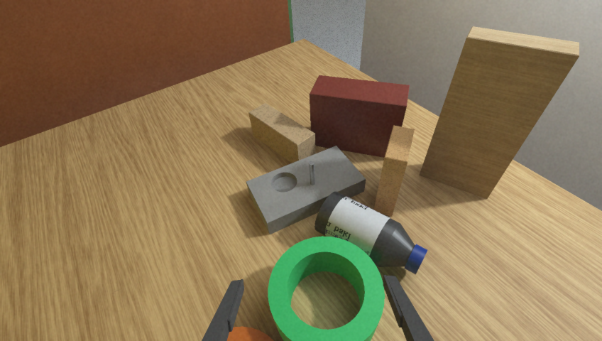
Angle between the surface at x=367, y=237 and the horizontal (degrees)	40 deg
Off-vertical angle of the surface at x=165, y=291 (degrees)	90 deg
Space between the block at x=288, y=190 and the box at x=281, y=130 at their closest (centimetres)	0.7 cm
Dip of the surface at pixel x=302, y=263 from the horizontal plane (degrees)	89 deg
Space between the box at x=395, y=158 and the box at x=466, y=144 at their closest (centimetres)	3.7 cm
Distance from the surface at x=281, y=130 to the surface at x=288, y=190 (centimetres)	9.8 cm
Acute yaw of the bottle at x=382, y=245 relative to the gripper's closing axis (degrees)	36 deg
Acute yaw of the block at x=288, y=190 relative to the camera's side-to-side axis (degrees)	27 deg
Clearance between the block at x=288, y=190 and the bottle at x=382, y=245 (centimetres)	0.8 cm
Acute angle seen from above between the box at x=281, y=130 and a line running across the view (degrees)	46 deg
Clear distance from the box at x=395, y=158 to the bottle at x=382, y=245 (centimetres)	2.2 cm
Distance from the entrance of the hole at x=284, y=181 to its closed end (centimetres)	1.0 cm
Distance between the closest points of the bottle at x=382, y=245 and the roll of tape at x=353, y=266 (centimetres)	0.5 cm
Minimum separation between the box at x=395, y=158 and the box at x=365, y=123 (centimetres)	4.9 cm
